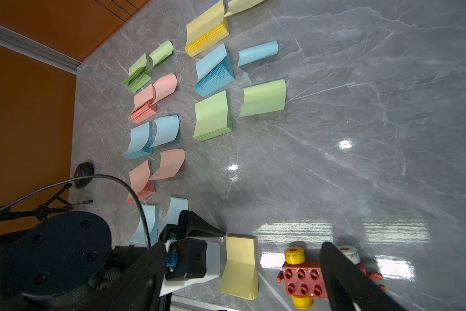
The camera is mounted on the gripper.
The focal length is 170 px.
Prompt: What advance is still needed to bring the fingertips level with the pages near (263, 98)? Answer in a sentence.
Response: Looking down the gripper's axis, the fingertips are behind the pages near (263, 98) by 9.3 inches.

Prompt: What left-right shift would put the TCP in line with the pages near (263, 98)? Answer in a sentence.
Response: The arm's lateral step to align the jaws with the pages near (263, 98) is 1.3 inches right.

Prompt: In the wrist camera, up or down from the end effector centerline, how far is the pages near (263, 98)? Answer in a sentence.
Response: In the wrist view, the vertical jog that puts the tool tip in line with the pages near (263, 98) is 1.2 inches up.

